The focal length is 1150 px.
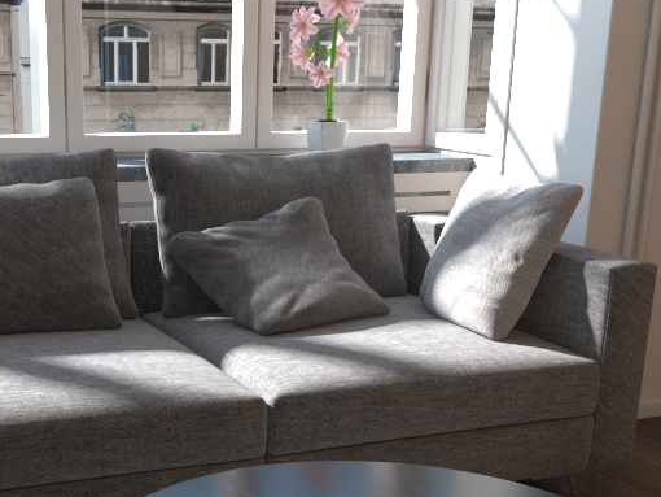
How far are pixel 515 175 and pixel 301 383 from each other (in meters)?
1.58

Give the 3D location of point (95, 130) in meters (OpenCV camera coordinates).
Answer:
(-10.72, -5.35, 52.88)

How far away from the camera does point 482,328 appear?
123 inches

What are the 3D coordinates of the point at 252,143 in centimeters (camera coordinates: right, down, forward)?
(-28, -37, 415)

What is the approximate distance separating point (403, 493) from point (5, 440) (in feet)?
3.04

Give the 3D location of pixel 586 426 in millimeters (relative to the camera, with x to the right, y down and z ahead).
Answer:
(674, 469, 3066)

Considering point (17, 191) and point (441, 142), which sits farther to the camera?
point (441, 142)

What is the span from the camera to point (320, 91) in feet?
174

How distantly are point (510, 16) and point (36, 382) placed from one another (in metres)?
2.19

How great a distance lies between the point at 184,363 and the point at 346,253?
91cm

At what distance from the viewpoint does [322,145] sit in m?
4.06

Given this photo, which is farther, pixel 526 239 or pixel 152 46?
pixel 152 46

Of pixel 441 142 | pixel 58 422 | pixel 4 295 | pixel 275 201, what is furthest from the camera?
pixel 441 142

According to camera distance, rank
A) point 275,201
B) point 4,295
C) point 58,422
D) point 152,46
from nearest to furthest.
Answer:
point 58,422 → point 4,295 → point 275,201 → point 152,46

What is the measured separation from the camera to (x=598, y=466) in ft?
10.2

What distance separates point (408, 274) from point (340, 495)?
209 cm

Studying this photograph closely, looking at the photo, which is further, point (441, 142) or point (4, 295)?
point (441, 142)

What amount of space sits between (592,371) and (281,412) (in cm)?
90

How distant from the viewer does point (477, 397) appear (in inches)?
113

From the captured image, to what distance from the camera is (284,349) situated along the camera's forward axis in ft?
9.59

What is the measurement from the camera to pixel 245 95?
411 centimetres

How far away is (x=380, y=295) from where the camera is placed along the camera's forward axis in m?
3.63

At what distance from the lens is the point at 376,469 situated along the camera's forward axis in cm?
196
